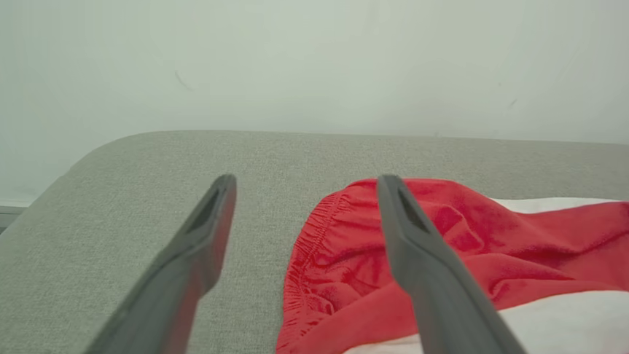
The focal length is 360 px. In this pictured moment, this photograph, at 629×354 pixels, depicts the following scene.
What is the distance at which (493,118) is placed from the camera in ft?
2.031

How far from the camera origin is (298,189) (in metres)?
0.343

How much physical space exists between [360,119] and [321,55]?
13.0cm

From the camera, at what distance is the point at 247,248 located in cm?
27.8

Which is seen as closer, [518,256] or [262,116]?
[518,256]

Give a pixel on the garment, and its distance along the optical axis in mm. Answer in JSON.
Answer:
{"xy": [492, 275], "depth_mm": 203}

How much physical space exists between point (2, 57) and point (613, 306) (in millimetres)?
801

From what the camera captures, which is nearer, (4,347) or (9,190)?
(4,347)

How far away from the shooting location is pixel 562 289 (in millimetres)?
199

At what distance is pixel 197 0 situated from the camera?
504 mm

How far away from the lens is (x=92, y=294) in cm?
24.6

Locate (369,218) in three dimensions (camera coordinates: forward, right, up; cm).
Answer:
(26.0, 3.8, -3.0)

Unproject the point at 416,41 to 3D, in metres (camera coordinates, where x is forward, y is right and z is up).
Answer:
(0.544, 0.156, 0.211)

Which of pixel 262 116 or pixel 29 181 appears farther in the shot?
pixel 29 181

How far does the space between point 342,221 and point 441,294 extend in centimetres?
18.9

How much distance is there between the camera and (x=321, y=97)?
1.937ft

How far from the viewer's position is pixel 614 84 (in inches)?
23.22

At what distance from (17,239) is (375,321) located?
31.2 centimetres
